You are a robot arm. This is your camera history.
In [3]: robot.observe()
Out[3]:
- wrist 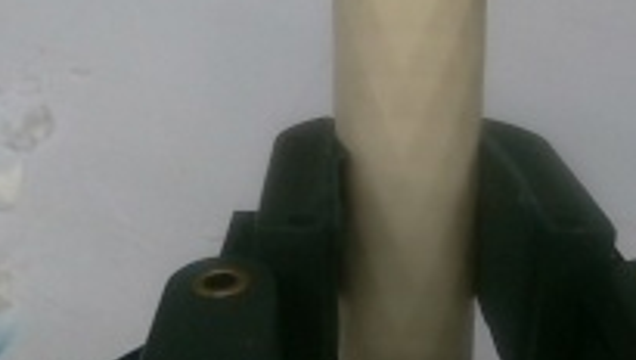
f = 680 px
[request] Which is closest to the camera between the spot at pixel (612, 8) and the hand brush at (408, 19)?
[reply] Of the two, the spot at pixel (612, 8) and the hand brush at (408, 19), the one nearest the camera is the hand brush at (408, 19).
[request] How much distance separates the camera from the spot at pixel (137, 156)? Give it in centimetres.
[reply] Looking through the camera, the spot at pixel (137, 156) is about 26.2 centimetres away.
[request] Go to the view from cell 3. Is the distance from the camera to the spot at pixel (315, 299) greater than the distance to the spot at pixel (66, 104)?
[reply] no
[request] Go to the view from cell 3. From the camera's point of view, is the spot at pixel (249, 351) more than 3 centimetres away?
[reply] yes
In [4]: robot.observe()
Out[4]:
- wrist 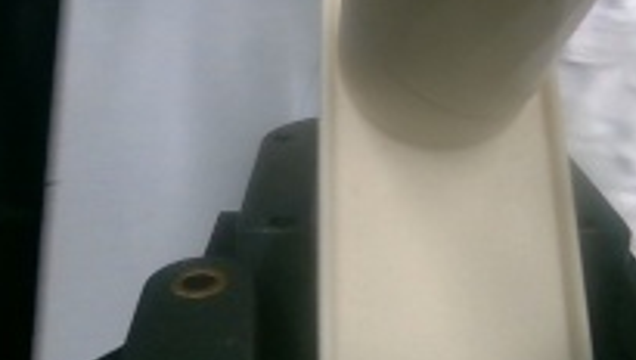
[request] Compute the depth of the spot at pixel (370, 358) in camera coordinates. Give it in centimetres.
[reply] Looking through the camera, the spot at pixel (370, 358) is about 7.2 centimetres away.
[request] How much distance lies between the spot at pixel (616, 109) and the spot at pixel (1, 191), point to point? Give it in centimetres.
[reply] The distance of the spot at pixel (616, 109) from the spot at pixel (1, 191) is about 22.9 centimetres.
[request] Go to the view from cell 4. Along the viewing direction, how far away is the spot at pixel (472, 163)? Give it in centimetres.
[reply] Seen from the camera, the spot at pixel (472, 163) lies at a depth of 8.4 centimetres.
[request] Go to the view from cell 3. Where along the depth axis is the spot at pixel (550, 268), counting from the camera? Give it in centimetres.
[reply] The spot at pixel (550, 268) lies at roughly 7.4 centimetres from the camera.
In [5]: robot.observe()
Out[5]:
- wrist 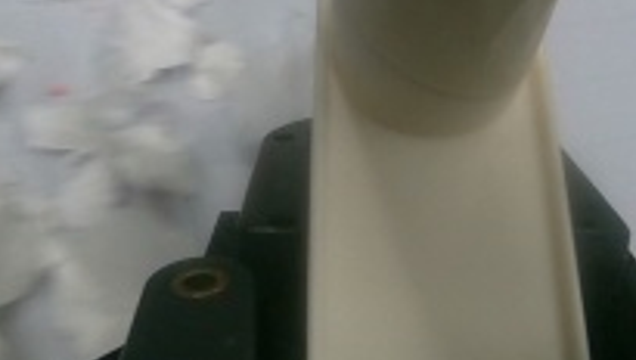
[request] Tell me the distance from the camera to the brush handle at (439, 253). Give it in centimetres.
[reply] The brush handle at (439, 253) appears at a camera distance of 7.8 centimetres.
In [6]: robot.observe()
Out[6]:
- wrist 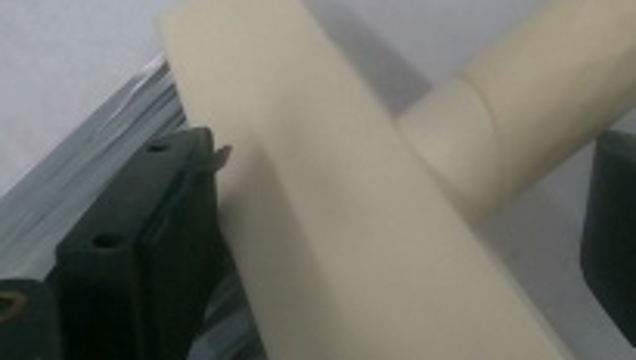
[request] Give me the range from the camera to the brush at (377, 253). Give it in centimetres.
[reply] The distance from the camera to the brush at (377, 253) is 8.2 centimetres.
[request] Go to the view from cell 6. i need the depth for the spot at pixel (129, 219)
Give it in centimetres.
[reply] The distance between the lens and the spot at pixel (129, 219) is 7.5 centimetres.
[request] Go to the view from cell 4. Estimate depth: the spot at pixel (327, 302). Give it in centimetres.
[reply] The distance between the camera and the spot at pixel (327, 302) comes out to 7.5 centimetres.
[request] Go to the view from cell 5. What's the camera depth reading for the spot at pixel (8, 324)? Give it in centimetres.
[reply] From where the picture was taken, the spot at pixel (8, 324) is about 15.6 centimetres away.
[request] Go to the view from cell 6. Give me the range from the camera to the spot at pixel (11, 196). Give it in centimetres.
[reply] The spot at pixel (11, 196) is at a depth of 17.1 centimetres.
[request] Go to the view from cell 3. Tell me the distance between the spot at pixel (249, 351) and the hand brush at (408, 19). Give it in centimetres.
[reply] From the spot at pixel (249, 351) to the hand brush at (408, 19) it is 4.6 centimetres.
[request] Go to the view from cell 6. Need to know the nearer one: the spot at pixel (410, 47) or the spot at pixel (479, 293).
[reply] Between the spot at pixel (410, 47) and the spot at pixel (479, 293), the lens is nearest to the spot at pixel (479, 293).
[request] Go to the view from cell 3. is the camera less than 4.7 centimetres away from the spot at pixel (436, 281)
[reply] no
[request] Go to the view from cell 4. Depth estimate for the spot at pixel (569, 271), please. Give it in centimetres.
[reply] In camera coordinates, the spot at pixel (569, 271) has a depth of 7.6 centimetres.
